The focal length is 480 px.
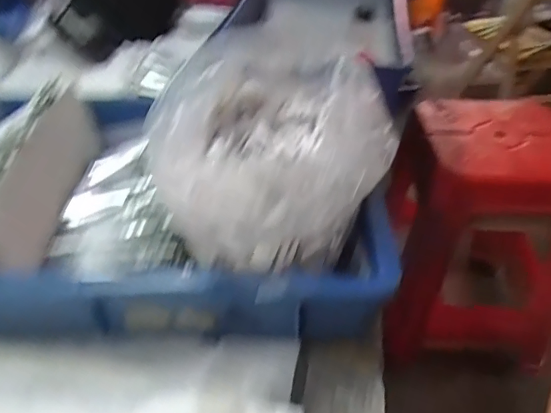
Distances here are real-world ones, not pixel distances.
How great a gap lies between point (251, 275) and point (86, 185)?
22.8 centimetres

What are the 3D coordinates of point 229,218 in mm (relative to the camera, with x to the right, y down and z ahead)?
(-31, 8, 328)

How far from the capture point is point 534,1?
171.1 centimetres

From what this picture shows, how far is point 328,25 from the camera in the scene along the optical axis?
0.977m

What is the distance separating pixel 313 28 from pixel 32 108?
2.082 ft

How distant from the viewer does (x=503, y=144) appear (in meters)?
0.874

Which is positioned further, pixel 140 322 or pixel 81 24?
pixel 81 24

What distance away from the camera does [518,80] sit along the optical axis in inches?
73.35

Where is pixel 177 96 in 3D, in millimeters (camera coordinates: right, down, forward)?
(-78, -88, 387)

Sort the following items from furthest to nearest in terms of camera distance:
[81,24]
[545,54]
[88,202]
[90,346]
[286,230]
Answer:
[545,54] > [81,24] > [88,202] > [90,346] > [286,230]

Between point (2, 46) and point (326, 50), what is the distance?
59.1 cm

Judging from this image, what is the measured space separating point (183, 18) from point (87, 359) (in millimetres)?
782

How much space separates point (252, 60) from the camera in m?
0.437

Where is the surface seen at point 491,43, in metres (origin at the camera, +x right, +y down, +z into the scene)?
(0.836, -0.631, 1.878)

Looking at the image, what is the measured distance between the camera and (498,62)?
1.948 metres

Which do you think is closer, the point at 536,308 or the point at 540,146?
the point at 540,146

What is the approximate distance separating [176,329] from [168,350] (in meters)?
0.017

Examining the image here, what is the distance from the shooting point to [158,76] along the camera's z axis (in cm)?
72.2

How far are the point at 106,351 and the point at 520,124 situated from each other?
33.35 inches

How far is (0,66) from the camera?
816 mm

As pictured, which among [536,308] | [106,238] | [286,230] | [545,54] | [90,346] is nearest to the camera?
[286,230]

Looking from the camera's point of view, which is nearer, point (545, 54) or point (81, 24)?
point (81, 24)

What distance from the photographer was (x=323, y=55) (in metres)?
0.991
